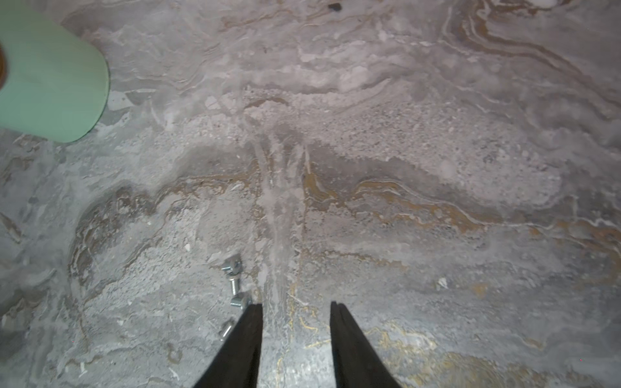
[request] For alignment with the pale green cup at (55, 82), would you move the gripper left or right?
[reply] Should be left.
[request] How far is the pale green cup at (55, 82) beyond where the jaws currently end, along the gripper axis, in mm? A rough figure will do.
[reply] 143 mm or so.
[request] Before grasping, in my camera's picture, do I need to go up or down to point straight at the pale green cup at (55, 82)?
[reply] Up, in its own frame.
